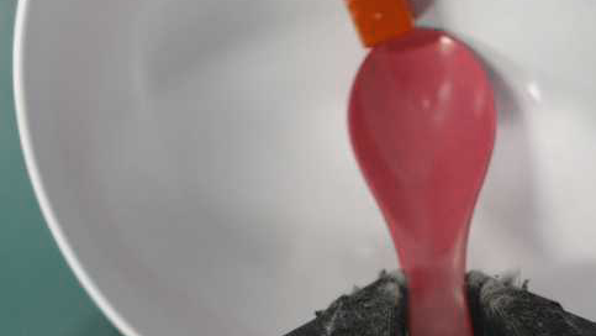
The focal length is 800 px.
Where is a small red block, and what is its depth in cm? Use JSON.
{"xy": [378, 8], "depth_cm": 19.8}
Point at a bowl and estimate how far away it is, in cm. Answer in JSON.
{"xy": [185, 176], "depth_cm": 21.5}
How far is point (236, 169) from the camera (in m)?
0.224
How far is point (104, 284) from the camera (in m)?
0.187
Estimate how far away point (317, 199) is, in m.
0.230
